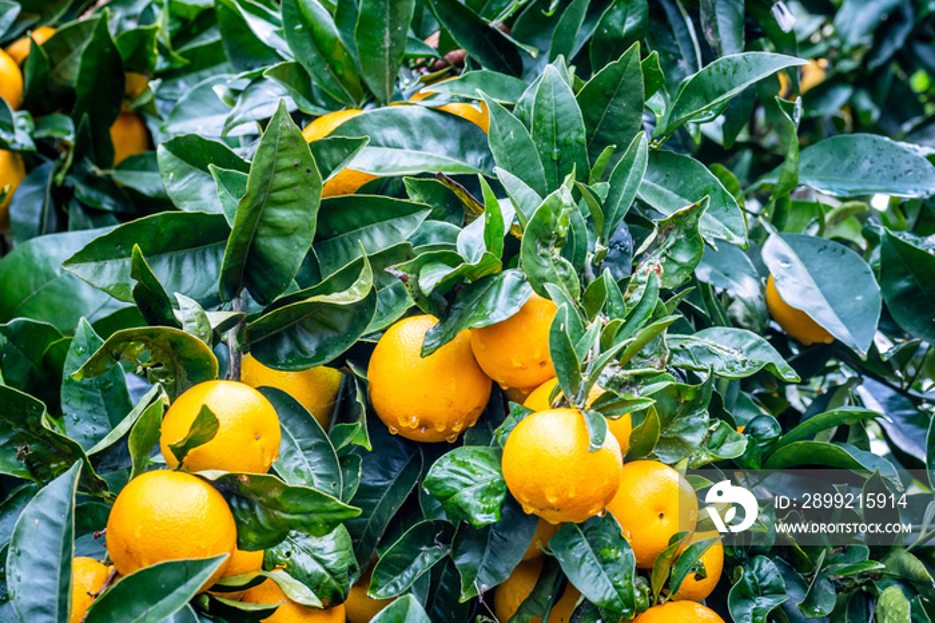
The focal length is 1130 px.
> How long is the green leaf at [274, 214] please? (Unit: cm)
~11.1 cm
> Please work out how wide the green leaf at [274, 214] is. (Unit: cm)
~4.4 cm
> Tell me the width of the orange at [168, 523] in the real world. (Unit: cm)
~6.3 cm
